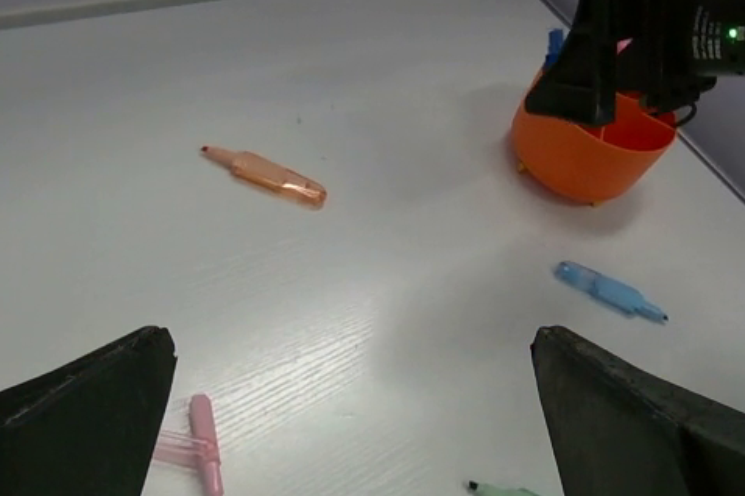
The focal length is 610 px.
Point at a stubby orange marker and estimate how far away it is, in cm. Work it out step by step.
Position in the image: (243, 164)
Endpoints: (202, 148), (325, 197)
Size in the image = sqrt((325 - 202)^2 + (197 - 148)^2) = 132 px
Real size: about 11.7 cm
Depth = focal length * real size / size in the image = 610 * 11.7 / 132 = 54.1 cm
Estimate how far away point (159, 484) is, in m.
0.384
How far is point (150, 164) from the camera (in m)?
0.516
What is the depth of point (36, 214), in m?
0.462
